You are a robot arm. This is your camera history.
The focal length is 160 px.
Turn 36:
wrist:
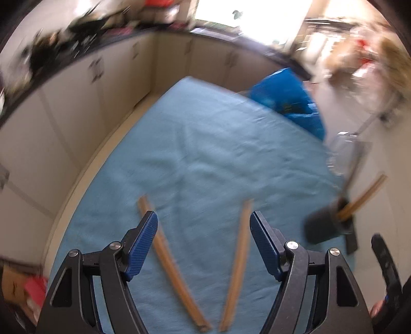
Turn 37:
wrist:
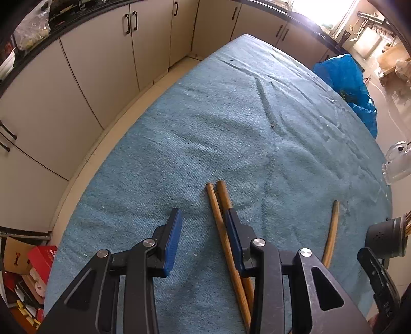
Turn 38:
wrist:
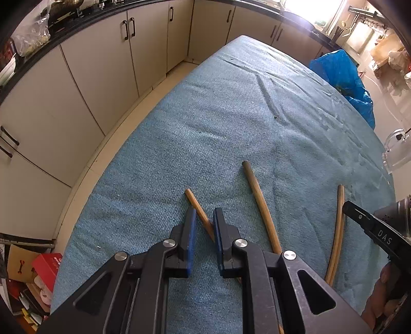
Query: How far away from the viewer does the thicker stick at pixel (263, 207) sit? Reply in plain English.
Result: Looks like 13.5 cm.
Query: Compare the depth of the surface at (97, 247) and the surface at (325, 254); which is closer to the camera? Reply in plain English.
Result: Closer: the surface at (97, 247)
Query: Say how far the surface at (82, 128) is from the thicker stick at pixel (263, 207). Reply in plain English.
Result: About 89.4 cm apart.
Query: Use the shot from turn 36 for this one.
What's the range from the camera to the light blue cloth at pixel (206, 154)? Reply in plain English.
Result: Somewhere near 31.7 cm.
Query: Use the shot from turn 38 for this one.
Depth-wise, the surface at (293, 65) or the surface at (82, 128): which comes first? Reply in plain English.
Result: That would be the surface at (293, 65).
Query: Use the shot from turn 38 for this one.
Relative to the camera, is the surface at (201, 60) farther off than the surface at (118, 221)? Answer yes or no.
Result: yes
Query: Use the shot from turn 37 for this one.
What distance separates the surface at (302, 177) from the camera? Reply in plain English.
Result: Estimated at 16.4 cm.
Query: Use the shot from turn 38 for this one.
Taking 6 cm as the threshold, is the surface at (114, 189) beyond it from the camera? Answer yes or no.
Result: yes
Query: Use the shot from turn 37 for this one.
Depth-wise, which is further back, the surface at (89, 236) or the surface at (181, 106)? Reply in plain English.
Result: The surface at (181, 106) sits farther back.
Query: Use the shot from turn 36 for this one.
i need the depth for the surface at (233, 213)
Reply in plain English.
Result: 26.4 cm.
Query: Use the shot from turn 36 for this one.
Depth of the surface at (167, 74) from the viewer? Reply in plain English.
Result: Roughly 134.4 cm.
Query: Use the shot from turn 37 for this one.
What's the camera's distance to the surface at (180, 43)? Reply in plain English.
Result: Around 101.7 cm.
